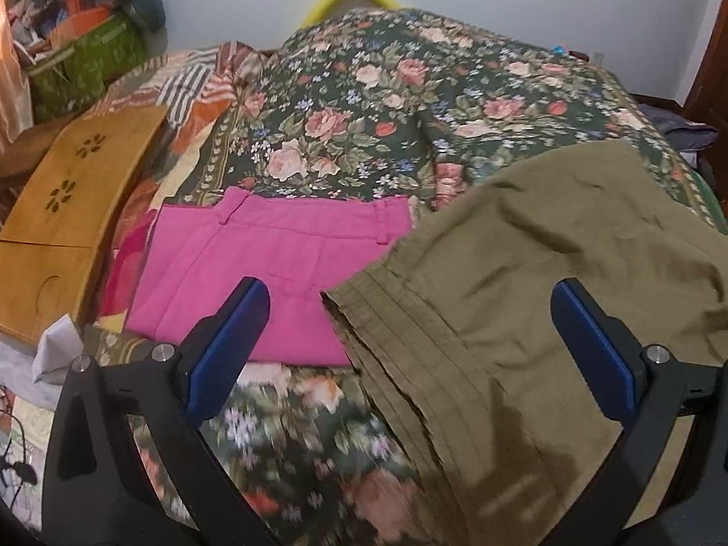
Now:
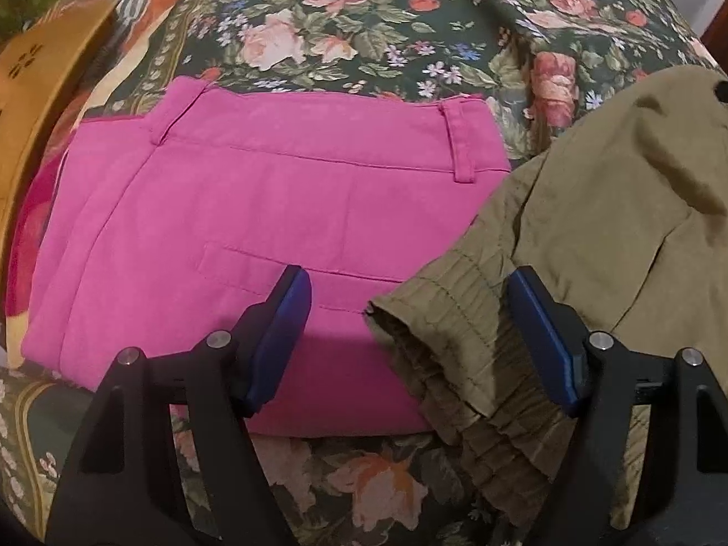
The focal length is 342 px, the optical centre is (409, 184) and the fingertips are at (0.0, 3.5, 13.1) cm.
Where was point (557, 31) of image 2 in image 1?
[472, 140]
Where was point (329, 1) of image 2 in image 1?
[322, 133]
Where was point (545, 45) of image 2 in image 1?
[445, 157]
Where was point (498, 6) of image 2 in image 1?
[426, 130]
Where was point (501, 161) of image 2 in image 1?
[404, 231]
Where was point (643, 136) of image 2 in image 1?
[505, 207]
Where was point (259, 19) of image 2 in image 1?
[278, 145]
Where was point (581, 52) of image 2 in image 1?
[470, 158]
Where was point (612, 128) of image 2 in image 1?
[467, 206]
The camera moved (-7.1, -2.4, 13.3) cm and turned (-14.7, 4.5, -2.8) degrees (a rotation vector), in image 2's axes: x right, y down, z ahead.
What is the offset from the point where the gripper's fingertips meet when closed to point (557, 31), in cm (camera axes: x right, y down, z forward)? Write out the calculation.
In image 1: (472, 140)
Lens distortion: too large to triangulate
Depth by eye ~ 21.5 cm
Right of the camera ~ 10.9 cm
Down from the camera ~ -11.2 cm
From the fingertips = (right, down, depth) - fingertips = (10.9, -11.2, 21.5) - (0.0, 3.5, 13.1) = (10.9, -14.7, 8.4) cm
Between the fingers? no
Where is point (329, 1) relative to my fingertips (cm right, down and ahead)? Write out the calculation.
In image 1: (322, 133)
Lens distortion: too large to triangulate
Depth by eye ~ 24.7 cm
Right of the camera ~ -6.6 cm
Down from the camera ~ -15.1 cm
From the fingertips = (right, down, depth) - fingertips = (-6.6, -15.1, 24.7) - (0.0, 3.5, 13.1) = (-6.6, -18.6, 11.6) cm
Between the fingers? no
